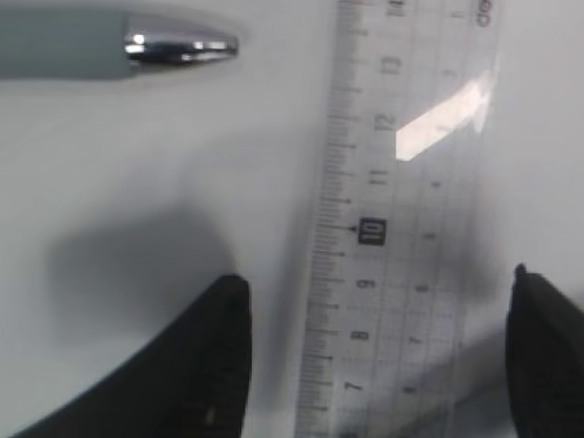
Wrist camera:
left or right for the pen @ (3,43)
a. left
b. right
a. left
